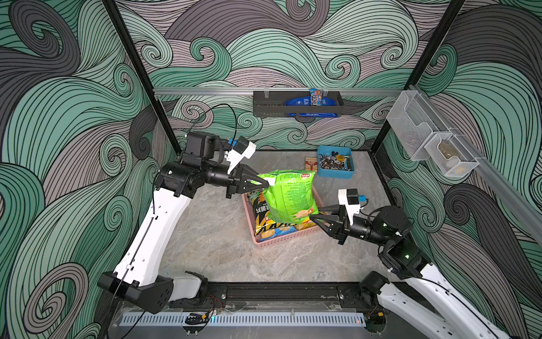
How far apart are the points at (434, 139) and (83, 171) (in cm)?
115.7
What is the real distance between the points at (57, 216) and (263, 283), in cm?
67.3
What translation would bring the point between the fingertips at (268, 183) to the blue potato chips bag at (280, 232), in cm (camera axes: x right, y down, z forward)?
5.4, 23.3, 32.7
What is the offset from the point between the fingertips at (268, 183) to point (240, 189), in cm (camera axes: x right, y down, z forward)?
-7.0, 1.6, -1.2
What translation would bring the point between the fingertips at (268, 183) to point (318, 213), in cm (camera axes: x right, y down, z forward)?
14.3, 8.8, 3.8
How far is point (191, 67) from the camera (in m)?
0.90
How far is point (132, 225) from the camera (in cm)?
85.4
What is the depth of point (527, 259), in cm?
53.7
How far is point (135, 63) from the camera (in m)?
0.86
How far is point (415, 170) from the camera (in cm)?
93.8
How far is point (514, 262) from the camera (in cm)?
56.3
